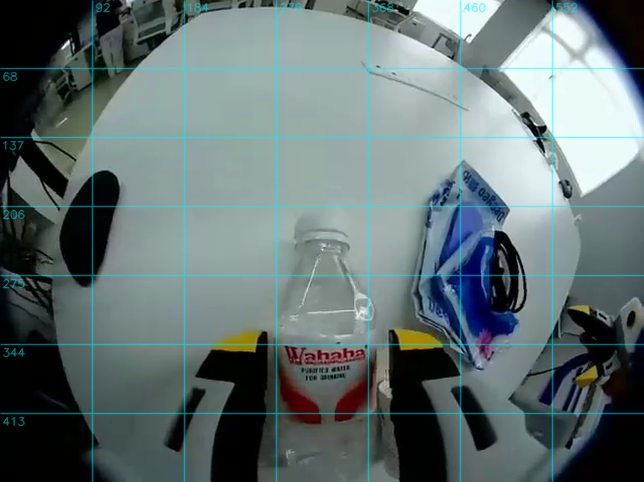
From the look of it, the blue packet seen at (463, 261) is 14.8 cm from the camera.
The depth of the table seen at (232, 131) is 16.7 cm.
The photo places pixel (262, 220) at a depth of 15.0 cm.
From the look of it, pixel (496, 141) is 35.2 cm from the camera.
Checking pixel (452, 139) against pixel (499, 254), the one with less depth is pixel (499, 254).
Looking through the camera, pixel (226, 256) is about 13.5 cm away.
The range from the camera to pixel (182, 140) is 15.1 cm.
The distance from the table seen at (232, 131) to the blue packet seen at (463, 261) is 23.6 cm.
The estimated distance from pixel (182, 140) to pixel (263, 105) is 9.2 cm.
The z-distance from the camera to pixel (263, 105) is 18.7 cm.
